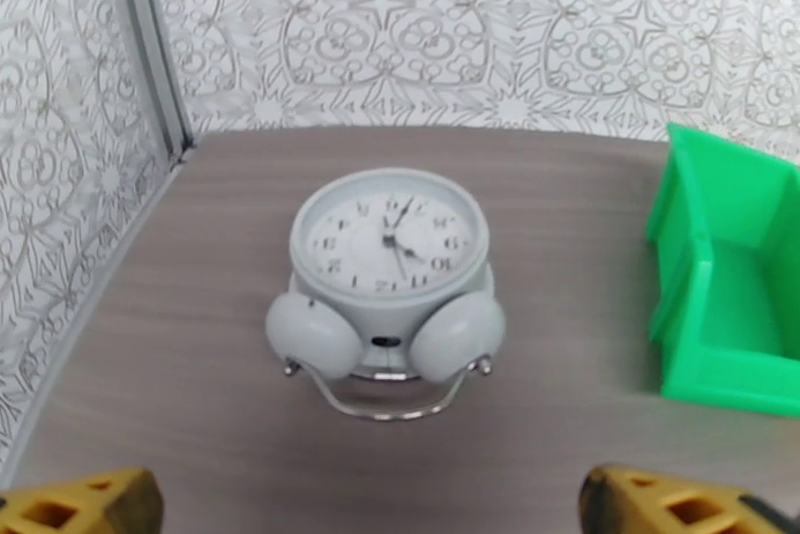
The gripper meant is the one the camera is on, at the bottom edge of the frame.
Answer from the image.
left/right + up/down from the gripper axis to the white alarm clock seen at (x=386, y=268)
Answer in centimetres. Right by 1.1 cm, down by 2.5 cm
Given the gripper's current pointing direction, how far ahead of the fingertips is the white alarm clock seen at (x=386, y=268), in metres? Approximately 0.153 m
